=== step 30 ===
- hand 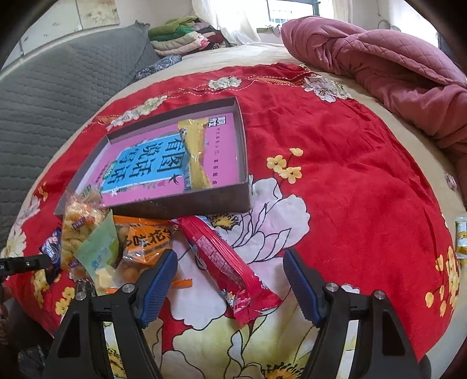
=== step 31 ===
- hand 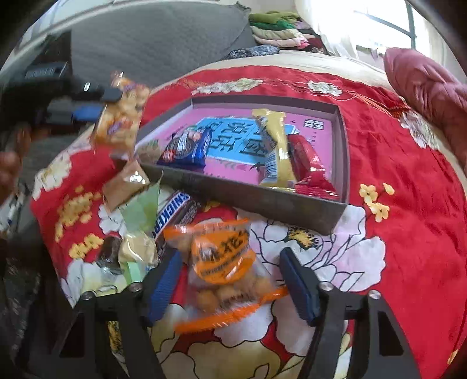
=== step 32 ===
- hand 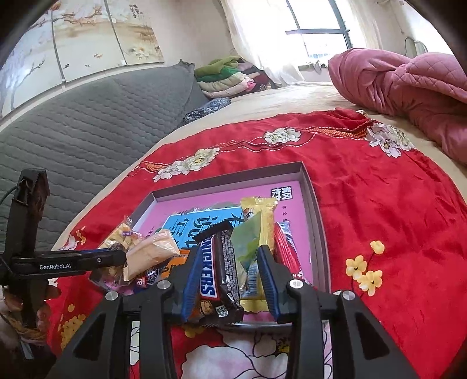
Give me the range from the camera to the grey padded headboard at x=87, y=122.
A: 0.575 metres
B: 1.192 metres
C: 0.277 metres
A
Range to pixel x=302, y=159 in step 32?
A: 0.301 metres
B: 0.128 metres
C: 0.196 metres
A
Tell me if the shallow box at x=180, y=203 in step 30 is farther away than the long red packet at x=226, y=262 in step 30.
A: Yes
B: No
A
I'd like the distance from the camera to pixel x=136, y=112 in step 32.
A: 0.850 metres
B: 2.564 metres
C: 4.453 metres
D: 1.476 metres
A
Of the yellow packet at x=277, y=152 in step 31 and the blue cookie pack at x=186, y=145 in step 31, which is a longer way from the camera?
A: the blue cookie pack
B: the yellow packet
A
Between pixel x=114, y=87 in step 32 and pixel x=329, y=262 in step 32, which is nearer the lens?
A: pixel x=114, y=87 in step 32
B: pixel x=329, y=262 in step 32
B
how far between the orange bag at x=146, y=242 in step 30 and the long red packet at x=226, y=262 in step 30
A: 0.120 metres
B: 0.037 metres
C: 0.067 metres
C
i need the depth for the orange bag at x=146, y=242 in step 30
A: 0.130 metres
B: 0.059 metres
A
